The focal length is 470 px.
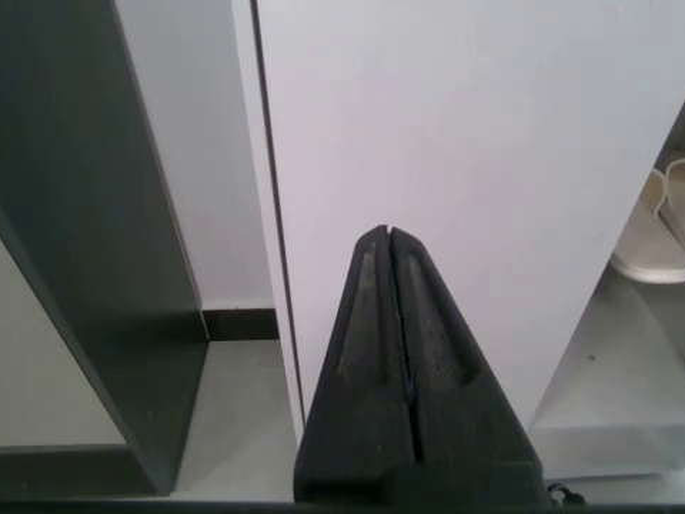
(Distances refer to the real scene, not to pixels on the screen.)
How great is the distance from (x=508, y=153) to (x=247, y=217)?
415 millimetres

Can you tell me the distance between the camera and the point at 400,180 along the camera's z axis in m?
0.29

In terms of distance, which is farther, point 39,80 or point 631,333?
point 631,333

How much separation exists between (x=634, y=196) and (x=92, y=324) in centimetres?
43.1

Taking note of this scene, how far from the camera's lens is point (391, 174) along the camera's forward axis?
0.946 ft

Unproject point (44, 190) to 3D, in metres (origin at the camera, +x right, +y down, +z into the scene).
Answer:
(-0.220, -0.049, 0.351)

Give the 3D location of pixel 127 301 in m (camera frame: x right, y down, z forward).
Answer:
(-0.219, 0.046, 0.482)

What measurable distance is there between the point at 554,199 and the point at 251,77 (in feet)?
0.66

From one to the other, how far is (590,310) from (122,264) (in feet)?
1.91

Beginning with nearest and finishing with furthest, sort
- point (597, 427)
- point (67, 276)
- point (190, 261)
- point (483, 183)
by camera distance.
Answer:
1. point (483, 183)
2. point (67, 276)
3. point (597, 427)
4. point (190, 261)

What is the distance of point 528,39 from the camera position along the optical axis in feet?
0.78

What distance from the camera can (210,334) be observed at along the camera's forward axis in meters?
0.77

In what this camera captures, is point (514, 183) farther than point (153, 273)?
No

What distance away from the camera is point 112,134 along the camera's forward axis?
455mm

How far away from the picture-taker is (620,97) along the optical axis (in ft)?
0.85

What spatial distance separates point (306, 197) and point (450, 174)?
0.09 meters

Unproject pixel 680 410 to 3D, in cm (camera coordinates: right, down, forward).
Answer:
(38.6, 17.6, 52.8)

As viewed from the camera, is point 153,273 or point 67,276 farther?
point 153,273

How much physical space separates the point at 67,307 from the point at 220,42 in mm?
300

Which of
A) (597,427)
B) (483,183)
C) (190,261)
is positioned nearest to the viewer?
(483,183)

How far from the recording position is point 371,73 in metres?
0.25

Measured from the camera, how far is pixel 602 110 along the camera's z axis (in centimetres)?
26.4

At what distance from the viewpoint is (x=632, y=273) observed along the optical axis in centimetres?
38.9
